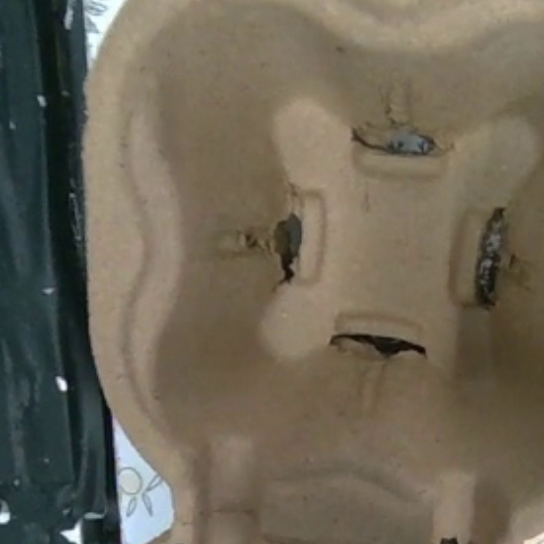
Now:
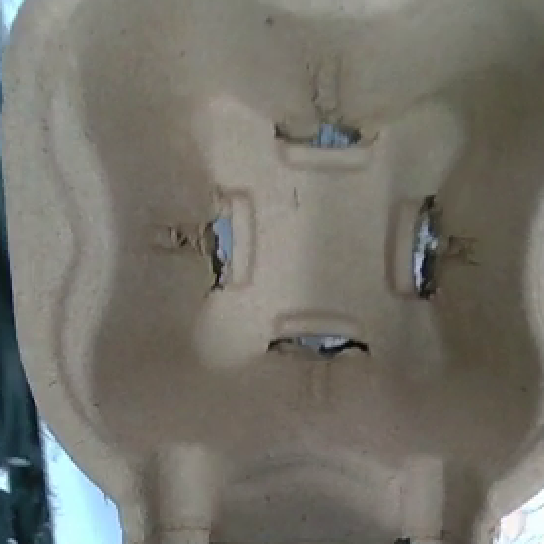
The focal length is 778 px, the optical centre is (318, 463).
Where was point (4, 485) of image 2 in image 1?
[78, 539]
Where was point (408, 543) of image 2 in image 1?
moved
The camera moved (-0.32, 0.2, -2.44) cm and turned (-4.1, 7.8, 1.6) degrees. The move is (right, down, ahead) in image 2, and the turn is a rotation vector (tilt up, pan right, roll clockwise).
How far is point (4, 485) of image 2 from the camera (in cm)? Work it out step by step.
In image 1: (78, 539)
Lens distortion: small
With the camera's turn undone = (78, 539) rotated by (4.1, -7.8, -1.6) degrees = (-41, 494)
Parallax in x = -41 - 4 = -45 px
Pixels from centre = -41 - 318 = -359 px
Depth = (focal length * move right - pixels from centre * move ahead) / parallax = (778 * (-0.32) - (-359) * (-2.44)) / (-45) = (-248.96 - 875.96) / (-45) = -1124.92 / (-45) = 25.0 cm
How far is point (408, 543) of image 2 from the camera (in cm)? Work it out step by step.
In image 1: it moved, so can't triangulate
Estimated depth ~ 14.1 cm
